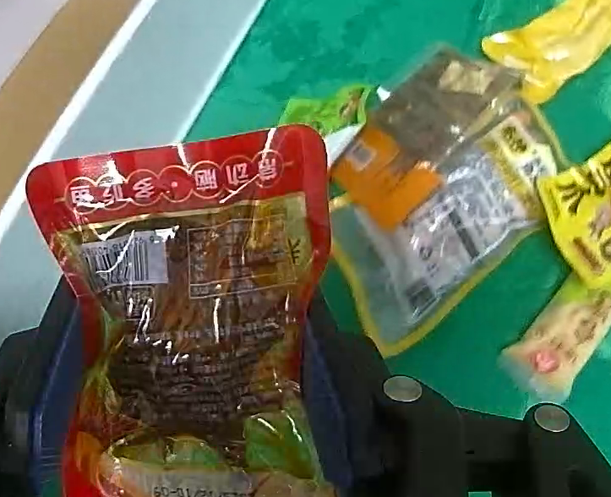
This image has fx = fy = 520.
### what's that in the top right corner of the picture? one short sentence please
it's a shiny yellow packet.

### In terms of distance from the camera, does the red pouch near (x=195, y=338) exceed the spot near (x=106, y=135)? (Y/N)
N.

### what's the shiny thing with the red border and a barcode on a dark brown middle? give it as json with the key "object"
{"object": "sealed plastic pouch"}

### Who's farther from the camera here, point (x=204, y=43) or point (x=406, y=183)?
Farther: point (x=204, y=43)

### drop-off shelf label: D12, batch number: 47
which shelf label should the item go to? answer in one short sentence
it should go to shelf D12.

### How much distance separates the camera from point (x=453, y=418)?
3.1 inches from the camera.

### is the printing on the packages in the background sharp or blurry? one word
blurry

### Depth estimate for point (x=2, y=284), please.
It's roughly 11.2 inches from the lens.

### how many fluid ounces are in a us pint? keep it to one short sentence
there are 16 fluid ounces in a us pint.

